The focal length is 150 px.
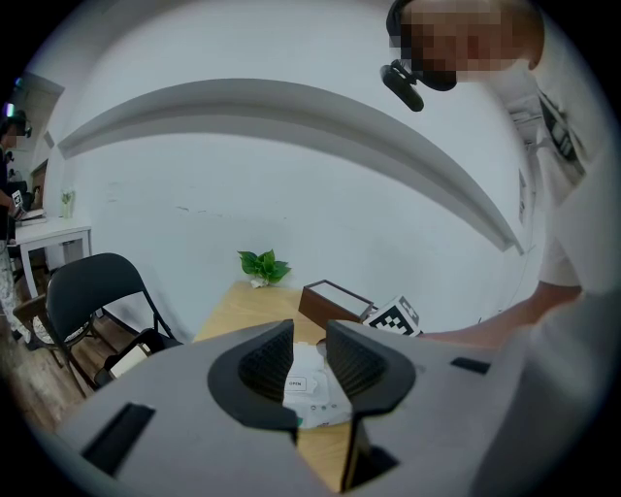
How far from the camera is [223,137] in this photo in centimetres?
48.4

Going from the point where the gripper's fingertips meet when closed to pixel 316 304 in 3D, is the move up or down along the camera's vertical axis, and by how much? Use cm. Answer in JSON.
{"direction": "down", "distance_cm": 12.1}

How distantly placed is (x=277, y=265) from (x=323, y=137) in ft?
1.896

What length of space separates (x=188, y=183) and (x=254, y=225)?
0.368 m

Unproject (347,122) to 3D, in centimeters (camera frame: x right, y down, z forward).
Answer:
(15.8, -53.3, 50.2)

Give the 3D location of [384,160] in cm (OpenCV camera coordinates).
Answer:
(34.4, -40.6, 58.0)

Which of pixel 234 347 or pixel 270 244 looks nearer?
pixel 234 347

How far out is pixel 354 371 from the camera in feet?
0.248

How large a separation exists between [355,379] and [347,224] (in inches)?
23.18

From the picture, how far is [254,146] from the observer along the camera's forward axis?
0.510m

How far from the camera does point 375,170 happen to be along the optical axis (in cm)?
58.5

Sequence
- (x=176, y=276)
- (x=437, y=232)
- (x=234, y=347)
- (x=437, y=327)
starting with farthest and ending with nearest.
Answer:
(x=437, y=327)
(x=437, y=232)
(x=176, y=276)
(x=234, y=347)

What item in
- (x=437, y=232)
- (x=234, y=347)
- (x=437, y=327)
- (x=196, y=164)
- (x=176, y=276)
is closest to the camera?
(x=234, y=347)

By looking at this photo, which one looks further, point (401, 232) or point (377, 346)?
point (401, 232)

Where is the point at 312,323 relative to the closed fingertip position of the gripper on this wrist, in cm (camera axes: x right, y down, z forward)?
(-0.1, 18.9, 32.5)

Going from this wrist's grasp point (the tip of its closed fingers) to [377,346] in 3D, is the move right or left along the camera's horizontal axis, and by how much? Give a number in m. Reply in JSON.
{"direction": "right", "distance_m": 0.029}

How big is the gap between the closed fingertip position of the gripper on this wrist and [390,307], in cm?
15.5

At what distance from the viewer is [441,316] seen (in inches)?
32.98

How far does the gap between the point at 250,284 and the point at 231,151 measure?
569 millimetres

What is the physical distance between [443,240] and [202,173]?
1.318 m

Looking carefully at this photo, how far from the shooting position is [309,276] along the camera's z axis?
0.639 m

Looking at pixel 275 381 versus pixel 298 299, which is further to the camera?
pixel 298 299

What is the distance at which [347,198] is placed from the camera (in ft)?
1.954

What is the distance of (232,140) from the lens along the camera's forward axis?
493 millimetres

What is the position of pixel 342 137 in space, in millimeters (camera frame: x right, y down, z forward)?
(136, -480, 539)

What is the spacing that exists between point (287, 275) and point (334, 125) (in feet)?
2.265

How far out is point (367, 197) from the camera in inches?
23.79
